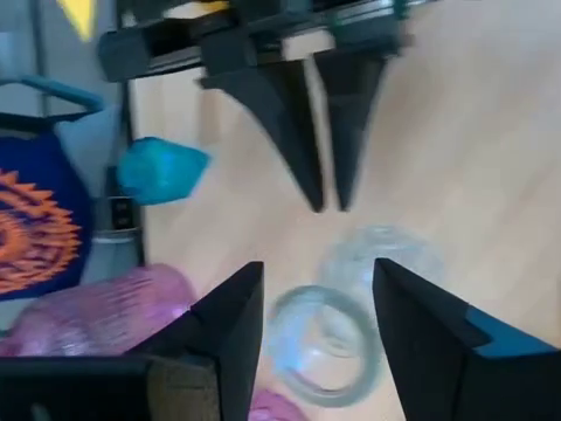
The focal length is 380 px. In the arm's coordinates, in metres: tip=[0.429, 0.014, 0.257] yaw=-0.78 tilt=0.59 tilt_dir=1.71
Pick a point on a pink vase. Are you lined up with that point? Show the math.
Pink vase: at (92, 319)
Spot straight below the gripper: (400, 241)
Error right in the picture ~ -0.159 m
Error up in the picture ~ -0.047 m
Picture right, in the arm's axes = (cos(yaw), sin(yaw)) = (cos(-0.78), sin(-0.78)) = (0.711, -0.703)
Picture up, in the arm's axes = (-sin(yaw), cos(yaw)) = (0.703, 0.711)
Move = error right * picture right + error up * picture up = -0.159 * (0.711, -0.703) + (-0.047) * (0.703, 0.711) = (-0.146, 0.078) m
New position = tip + move = (0.429, 0.014) + (-0.146, 0.078) = (0.283, 0.092) m
Distance to move = sqrt((-0.146)**2 + 0.078**2) = 0.166 m
Lined up (within 0.02 m)? 0.166 >= 0.02, so no
